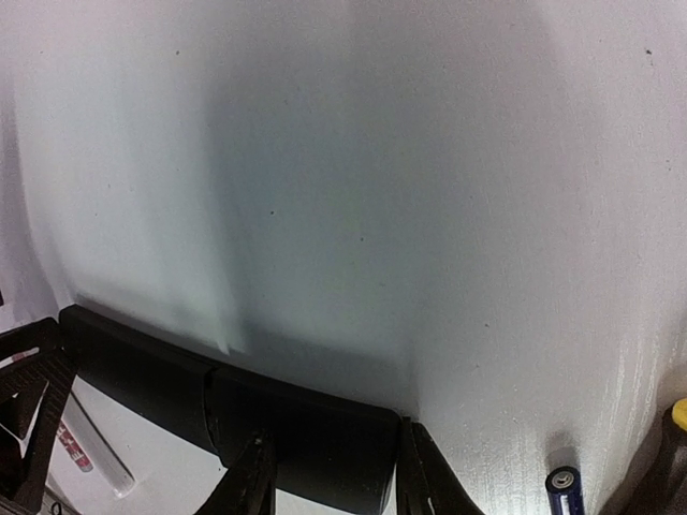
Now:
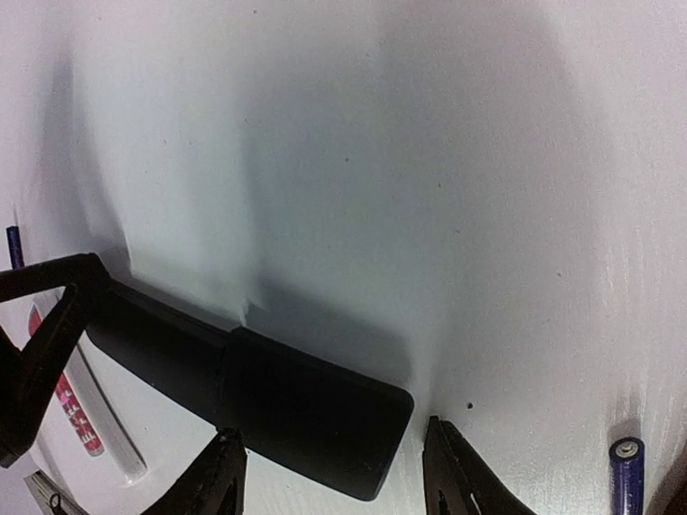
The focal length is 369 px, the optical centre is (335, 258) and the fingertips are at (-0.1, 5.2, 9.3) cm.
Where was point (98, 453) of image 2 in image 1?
[88, 469]
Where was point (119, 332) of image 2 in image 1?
[102, 364]
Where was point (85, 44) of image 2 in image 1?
[27, 85]
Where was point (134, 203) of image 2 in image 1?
[90, 243]
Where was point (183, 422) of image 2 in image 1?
[167, 443]
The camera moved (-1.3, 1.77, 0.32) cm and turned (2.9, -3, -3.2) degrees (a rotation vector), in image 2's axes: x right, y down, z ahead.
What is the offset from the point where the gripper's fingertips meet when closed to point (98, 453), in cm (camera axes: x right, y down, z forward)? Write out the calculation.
Same point in image 1: (88, 469)
Lens distortion: too large to triangulate
Estimated depth: about 17.6 cm
Right of the camera: about -14.9 cm
Down from the camera: about 12.2 cm
Offset = (right, down, depth) - fingertips = (-14.9, 12.2, 17.6) - (-0.1, 5.2, 9.3) = (-14.8, 7.0, 8.3) cm
Between the fingers? no
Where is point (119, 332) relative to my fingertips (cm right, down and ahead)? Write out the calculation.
Same point in image 1: (102, 364)
Lens distortion: too large to triangulate
Estimated depth: about 13.1 cm
Right of the camera: about -8.8 cm
Down from the camera: about 3.0 cm
Offset = (right, down, depth) - fingertips = (-8.8, 3.0, 13.1) - (-0.1, 5.2, 9.3) = (-8.7, -2.2, 3.8) cm
Between the fingers? no
